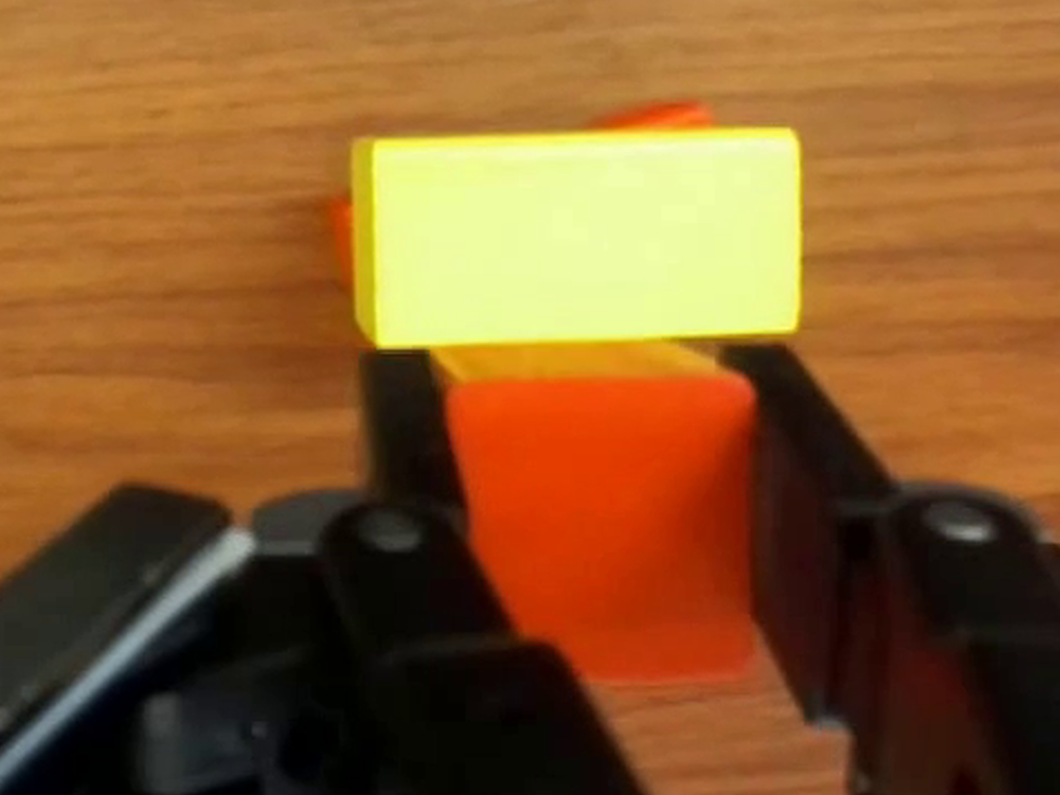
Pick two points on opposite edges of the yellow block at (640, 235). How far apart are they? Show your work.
Physical size ~ 5.1 cm
Endpoints: (354, 246), (801, 230)
Apparent size = sqrt((801 - 354)**2 + (246 - 230)**2) = 447 px
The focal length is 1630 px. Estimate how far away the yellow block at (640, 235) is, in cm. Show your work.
Distance = focal length * physical size / apparent size = 1630 * 5.1 / 447 = 18.6 cm
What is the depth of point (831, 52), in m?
0.29
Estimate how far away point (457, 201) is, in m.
0.18
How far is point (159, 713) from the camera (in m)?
0.11
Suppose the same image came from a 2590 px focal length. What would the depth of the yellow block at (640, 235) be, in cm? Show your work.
Distance = focal length * physical size / apparent size = 2590 * 5.1 / 447 = 29.6 cm
